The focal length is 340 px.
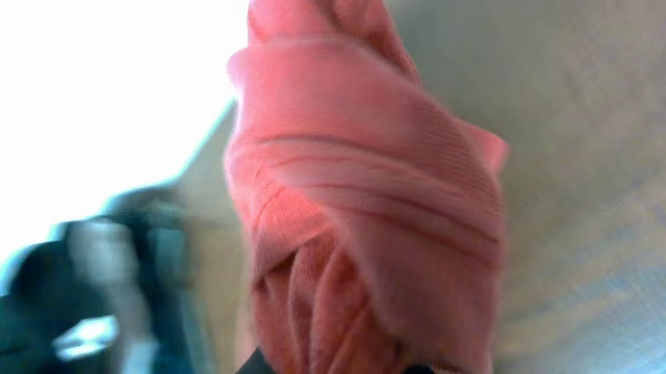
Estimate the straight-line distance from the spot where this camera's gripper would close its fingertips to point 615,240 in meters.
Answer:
0.175

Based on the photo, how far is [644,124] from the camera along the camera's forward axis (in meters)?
0.182

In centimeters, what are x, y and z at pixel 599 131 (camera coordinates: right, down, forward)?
(15.3, -3.2, 19.3)

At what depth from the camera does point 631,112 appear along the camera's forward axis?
0.186 metres

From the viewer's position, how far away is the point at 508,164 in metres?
0.218

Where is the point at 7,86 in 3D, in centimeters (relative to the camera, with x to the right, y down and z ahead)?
(-27.1, -8.3, 27.7)

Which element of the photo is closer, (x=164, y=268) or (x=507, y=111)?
(x=507, y=111)

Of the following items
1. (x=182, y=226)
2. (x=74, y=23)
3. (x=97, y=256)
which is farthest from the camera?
(x=182, y=226)

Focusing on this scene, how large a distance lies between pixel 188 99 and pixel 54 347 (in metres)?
0.257

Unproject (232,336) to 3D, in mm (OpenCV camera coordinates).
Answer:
(-103, 149, 337)

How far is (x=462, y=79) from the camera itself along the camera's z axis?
24.6 centimetres

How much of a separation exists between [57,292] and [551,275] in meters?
0.376

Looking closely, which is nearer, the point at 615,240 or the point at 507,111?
the point at 615,240

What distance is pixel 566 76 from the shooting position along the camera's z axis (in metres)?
0.208

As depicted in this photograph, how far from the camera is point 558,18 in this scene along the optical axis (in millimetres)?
216

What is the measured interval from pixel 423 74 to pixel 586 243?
0.527 ft

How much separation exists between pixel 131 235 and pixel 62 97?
0.145 metres

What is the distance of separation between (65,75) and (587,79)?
39.9cm

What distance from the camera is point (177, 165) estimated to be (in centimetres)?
43.0

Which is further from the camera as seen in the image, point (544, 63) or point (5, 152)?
point (5, 152)

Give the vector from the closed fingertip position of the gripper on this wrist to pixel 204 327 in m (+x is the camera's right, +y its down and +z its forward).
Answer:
(-0.134, 0.111, 0.250)

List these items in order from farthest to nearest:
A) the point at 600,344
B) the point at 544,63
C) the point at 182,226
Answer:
the point at 182,226
the point at 544,63
the point at 600,344

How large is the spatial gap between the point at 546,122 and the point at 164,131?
1.216 ft

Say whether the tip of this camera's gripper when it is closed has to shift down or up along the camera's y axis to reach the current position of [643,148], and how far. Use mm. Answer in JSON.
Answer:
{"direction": "up", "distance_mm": 55}

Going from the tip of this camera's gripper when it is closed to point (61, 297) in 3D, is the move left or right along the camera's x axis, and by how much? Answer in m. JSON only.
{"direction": "left", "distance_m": 0.233}

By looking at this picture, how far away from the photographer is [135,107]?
345 mm

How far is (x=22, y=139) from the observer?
1.024 ft
